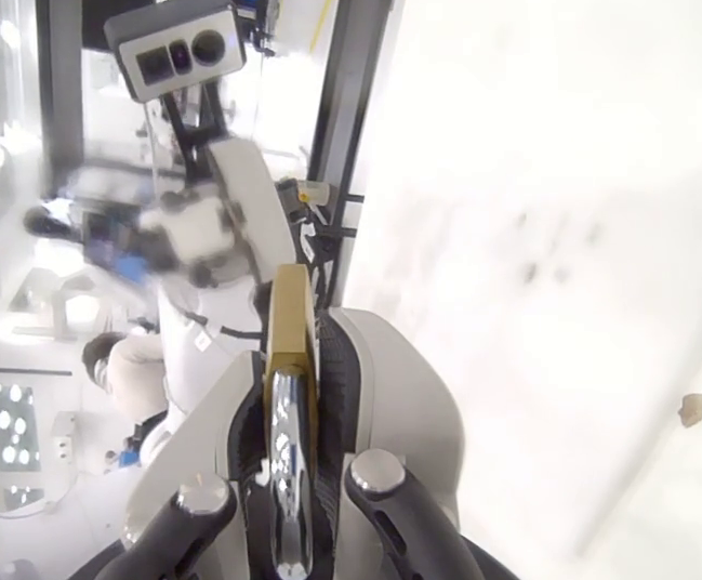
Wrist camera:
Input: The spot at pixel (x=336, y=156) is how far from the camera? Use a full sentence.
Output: The spot at pixel (x=336, y=156) is at a depth of 1326 mm.
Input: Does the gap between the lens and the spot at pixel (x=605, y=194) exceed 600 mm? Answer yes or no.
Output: No.
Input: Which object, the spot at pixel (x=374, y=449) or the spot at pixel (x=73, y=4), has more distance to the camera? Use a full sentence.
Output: In this photo, of the spot at pixel (x=374, y=449) and the spot at pixel (x=73, y=4), the more distant one is the spot at pixel (x=73, y=4).
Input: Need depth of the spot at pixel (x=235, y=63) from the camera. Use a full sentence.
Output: The distance from the camera to the spot at pixel (x=235, y=63) is 294 mm.
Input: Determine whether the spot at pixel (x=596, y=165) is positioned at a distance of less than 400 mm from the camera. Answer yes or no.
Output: Yes.
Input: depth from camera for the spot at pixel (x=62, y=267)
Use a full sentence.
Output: Relative to the camera, the spot at pixel (x=62, y=267) sits at a depth of 5066 mm.
